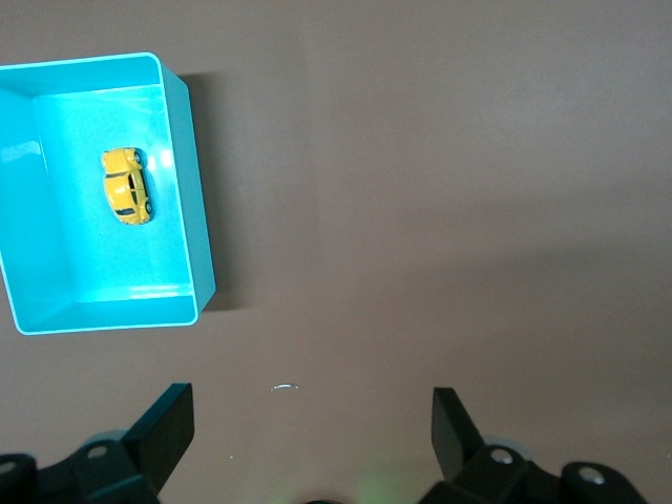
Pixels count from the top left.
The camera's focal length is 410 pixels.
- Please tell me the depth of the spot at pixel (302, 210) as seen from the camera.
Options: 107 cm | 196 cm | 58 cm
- 58 cm
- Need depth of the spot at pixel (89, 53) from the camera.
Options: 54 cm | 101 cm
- 54 cm
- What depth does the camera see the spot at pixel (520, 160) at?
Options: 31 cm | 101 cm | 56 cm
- 56 cm
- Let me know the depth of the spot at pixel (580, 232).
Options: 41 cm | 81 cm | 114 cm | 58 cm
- 58 cm
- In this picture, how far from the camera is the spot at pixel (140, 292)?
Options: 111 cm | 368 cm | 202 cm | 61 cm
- 61 cm
